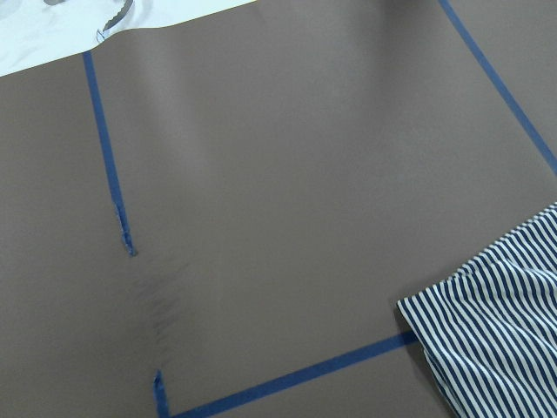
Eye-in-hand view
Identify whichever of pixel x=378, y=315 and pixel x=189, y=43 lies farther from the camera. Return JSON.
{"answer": "pixel x=189, y=43"}
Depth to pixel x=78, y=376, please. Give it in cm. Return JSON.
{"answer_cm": 33.2}
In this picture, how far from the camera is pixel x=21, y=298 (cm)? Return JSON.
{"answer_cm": 35.8}
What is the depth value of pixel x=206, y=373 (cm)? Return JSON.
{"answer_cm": 32.7}
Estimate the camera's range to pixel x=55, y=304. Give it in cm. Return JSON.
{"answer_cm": 35.4}
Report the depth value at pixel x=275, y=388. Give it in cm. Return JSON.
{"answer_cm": 32.0}
